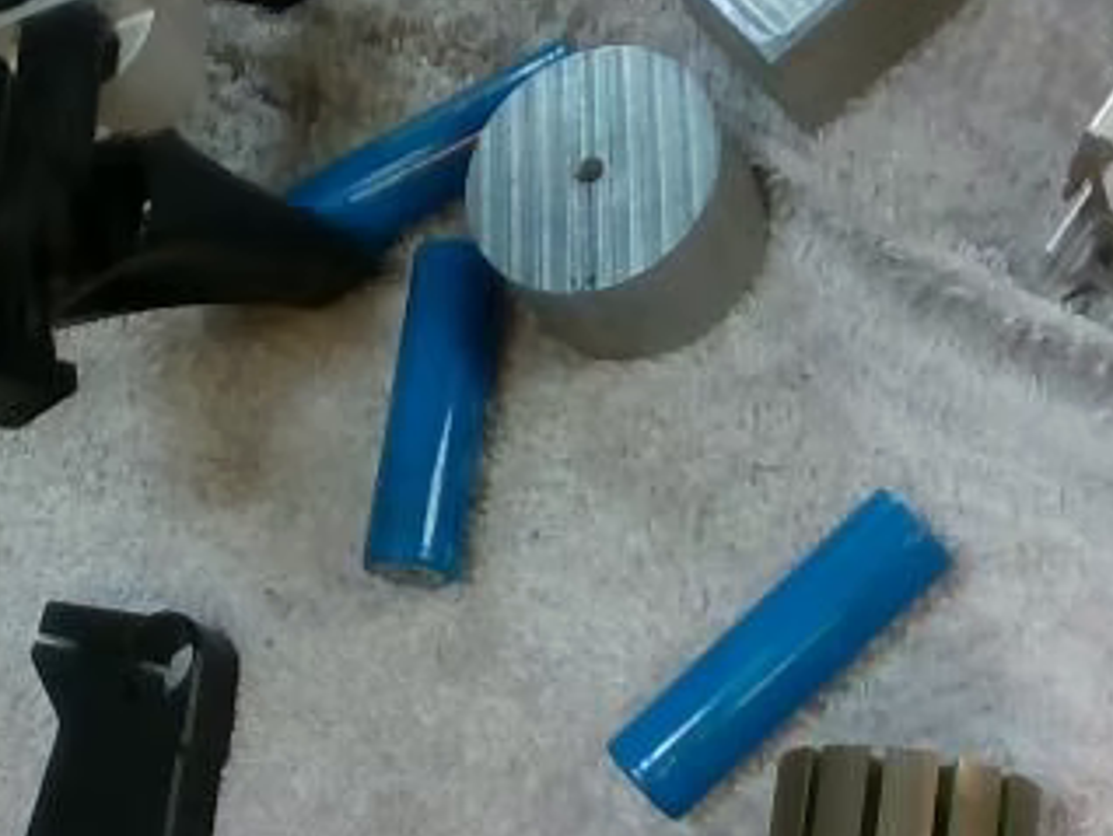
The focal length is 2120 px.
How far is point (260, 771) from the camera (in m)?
0.40
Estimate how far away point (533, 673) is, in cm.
38.5
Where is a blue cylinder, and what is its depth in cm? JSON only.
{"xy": [859, 582], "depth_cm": 35.1}
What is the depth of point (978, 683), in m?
0.35
